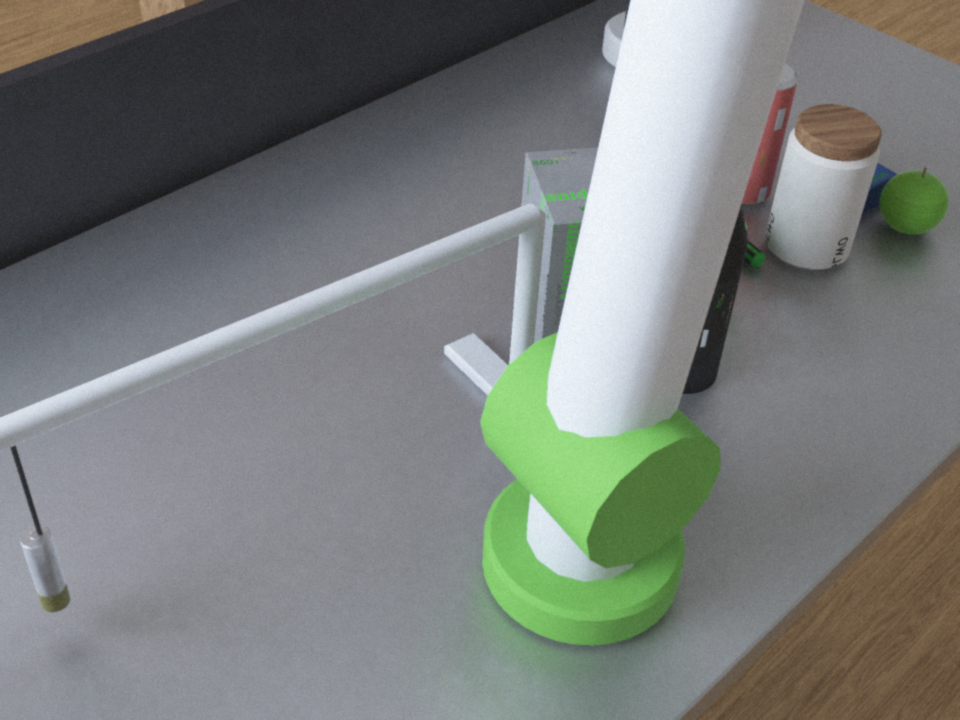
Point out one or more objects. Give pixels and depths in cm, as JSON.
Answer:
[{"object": "battery", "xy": [45, 569], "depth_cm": 76.1}]

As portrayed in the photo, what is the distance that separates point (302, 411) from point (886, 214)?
1.920ft

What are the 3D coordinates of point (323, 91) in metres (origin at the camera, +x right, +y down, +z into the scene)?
(-0.159, -0.273, 1.260)

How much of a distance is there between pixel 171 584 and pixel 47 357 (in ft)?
0.868

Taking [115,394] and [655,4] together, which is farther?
[115,394]

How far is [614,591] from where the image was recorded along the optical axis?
815 millimetres

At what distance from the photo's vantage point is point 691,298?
0.675 meters

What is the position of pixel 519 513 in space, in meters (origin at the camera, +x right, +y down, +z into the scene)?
(0.027, 0.107, 0.861)

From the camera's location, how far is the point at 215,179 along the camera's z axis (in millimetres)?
1203

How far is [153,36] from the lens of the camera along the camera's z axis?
1077 mm

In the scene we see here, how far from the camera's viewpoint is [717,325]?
962mm

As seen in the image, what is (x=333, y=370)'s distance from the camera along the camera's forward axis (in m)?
1.011

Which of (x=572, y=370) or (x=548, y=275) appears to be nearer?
(x=572, y=370)

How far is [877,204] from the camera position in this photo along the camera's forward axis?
47.83 inches

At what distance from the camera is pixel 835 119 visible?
107.7cm

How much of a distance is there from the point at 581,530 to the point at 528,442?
2.56 inches

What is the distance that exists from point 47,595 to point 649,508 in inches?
14.96

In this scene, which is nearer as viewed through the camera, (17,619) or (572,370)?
(572,370)
